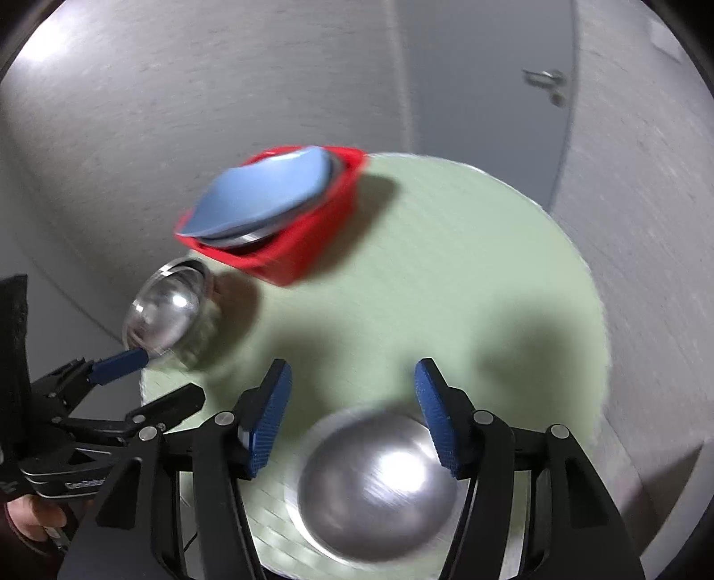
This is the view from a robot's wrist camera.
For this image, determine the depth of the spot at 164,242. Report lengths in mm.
Approx. 1052 mm
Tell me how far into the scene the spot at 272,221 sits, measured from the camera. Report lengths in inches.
Approx. 9.8 in
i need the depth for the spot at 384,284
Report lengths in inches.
Approx. 11.2 in
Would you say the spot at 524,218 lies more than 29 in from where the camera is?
No
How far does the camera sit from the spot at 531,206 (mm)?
Approx. 312 mm
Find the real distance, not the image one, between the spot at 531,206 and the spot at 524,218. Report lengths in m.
Approx. 0.037 m
